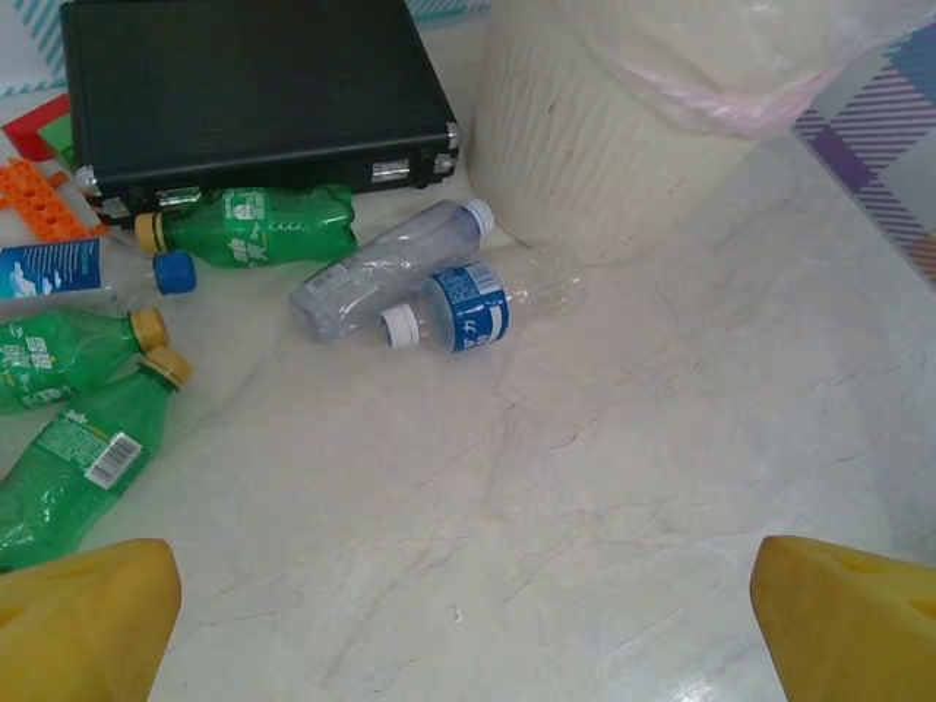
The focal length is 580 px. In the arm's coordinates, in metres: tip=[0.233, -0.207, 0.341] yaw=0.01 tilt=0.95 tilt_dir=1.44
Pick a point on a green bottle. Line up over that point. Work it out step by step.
Green bottle: pixel (249, 227)
Spot straight below the gripper: (370, 633)
Offset right in the picture ≈ -0.107 m
Offset up in the picture ≈ 0.268 m
Picture right, in the arm's axes = (cos(yaw), sin(yaw)) = (cos(0.01), sin(0.01)) = (1.000, 0.010)
Picture up, in the arm's axes = (-sin(yaw), cos(yaw)) = (-0.010, 1.000)
Move = offset right × picture right + offset up × picture up = -0.107 × (1.000, 0.010) + 0.268 × (-0.010, 1.000) = (-0.110, 0.267) m
New position = tip + move = (0.233, -0.207) + (-0.110, 0.267) = (0.123, 0.060) m
Distance to move = √((-0.110)² + 0.267²) = 0.289 m
Lined up before the move (within 0.02 m)? 0.289 ≥ 0.02, so no
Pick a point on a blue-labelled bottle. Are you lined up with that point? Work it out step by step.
Blue-labelled bottle: pixel (476, 304)
Spot straight below the gripper: (370, 633)
Offset right in the picture ≈ 0.061 m
Offset up in the picture ≈ 0.213 m
Picture right, in the arm's axes = (cos(yaw), sin(yaw)) = (cos(0.01), sin(0.01)) = (1.000, 0.010)
Picture up, in the arm's axes = (-sin(yaw), cos(yaw)) = (-0.010, 1.000)
Move = offset right × picture right + offset up × picture up = 0.061 × (1.000, 0.010) + 0.213 × (-0.010, 1.000) = (0.059, 0.214) m
New position = tip + move = (0.233, -0.207) + (0.059, 0.214) = (0.292, 0.007) m
Distance to move = √(0.059² + 0.214²) = 0.222 m
Lined up (within 0.02 m)? 0.222 ≥ 0.02, so no
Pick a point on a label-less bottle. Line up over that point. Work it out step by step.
Label-less bottle: pixel (383, 271)
Spot straight below the gripper: (370, 633)
Offset right in the picture ≈ -0.007 m, ignoring height (the point only appears right of the landing spot because of the viewpoint)
Offset up in the picture ≈ 0.244 m
Picture right, in the arm's axes = (cos(yaw), sin(yaw)) = (cos(0.01), sin(0.01)) = (1.000, 0.010)
Picture up, in the arm's axes = (-sin(yaw), cos(yaw)) = (-0.010, 1.000)
Move = offset right × picture right + offset up × picture up = -0.007 × (1.000, 0.010) + 0.244 × (-0.010, 1.000) = (-0.009, 0.244) m
New position = tip + move = (0.233, -0.207) + (-0.009, 0.244) = (0.224, 0.037) m
Distance to move = √((-0.009)² + 0.244²) = 0.244 m
Lined up before the move (within 0.02 m)? 0.244 ≥ 0.02, so no
